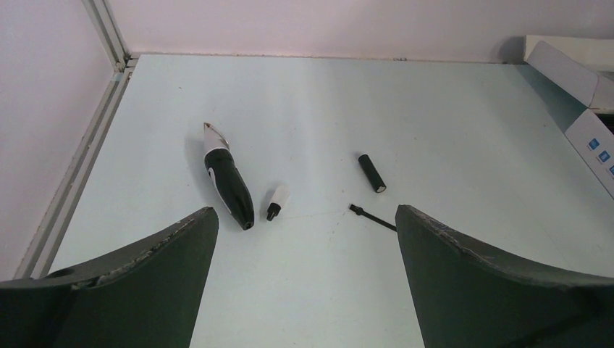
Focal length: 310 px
Prompt: I'd like to know which is nearer the camera: the point at <337, 117> or the point at <356, 208>.
Response: the point at <356, 208>

Prompt: Which is closest to the camera between the point at <303, 193> and the point at <168, 46>?
Response: the point at <303, 193>

Prompt: Need depth of the point at <148, 292> from the camera. Measure in mm.
Response: 86 mm

Prompt: How far is the point at <168, 46> to the point at <148, 292>? Measure in mm.
Response: 697 mm

Prompt: Say the depth of the point at <450, 207>. Measure in mm.
Response: 471 mm

